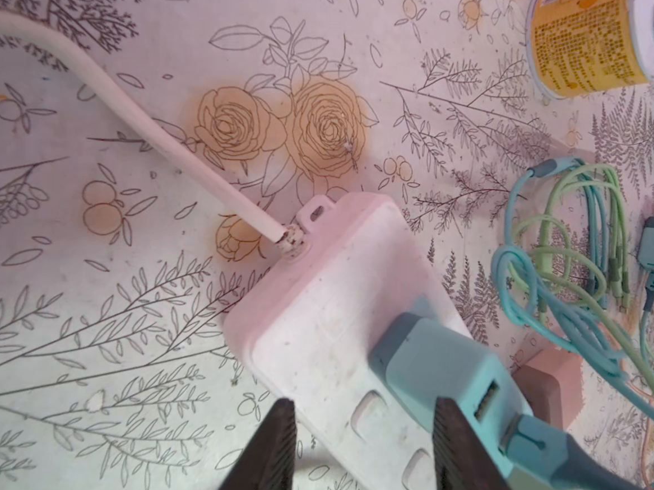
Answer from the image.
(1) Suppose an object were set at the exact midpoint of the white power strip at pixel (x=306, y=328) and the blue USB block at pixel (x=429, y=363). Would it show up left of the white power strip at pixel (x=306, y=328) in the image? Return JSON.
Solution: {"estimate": "no"}
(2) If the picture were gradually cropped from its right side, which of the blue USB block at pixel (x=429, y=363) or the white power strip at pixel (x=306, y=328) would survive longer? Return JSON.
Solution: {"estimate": "the white power strip"}
